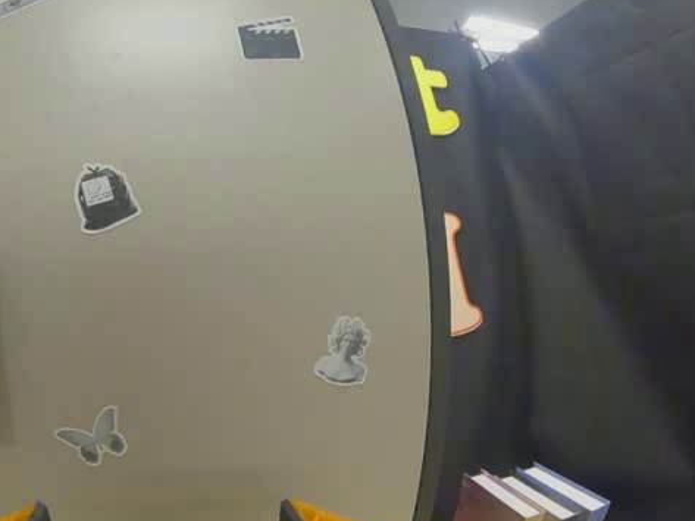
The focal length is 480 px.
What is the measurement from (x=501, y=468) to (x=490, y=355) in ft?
0.97

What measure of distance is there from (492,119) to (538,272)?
44.3 centimetres

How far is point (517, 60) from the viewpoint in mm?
1066

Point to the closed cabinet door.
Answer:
(185, 289)

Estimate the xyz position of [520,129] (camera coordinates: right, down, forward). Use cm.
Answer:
(43.7, -35.1, 106.7)

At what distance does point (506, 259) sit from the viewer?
3.452ft

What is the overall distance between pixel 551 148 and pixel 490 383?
23.47 inches

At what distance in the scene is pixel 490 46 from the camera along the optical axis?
47.34 inches

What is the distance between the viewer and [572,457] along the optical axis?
2.798 feet

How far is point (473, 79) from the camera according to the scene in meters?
1.18

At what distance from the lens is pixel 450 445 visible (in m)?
0.98

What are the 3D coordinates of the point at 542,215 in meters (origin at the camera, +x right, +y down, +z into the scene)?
(0.445, -0.121, 1.011)

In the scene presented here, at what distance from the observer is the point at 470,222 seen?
107.2 centimetres

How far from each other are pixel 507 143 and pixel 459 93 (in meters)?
0.19

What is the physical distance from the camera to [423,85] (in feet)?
3.76
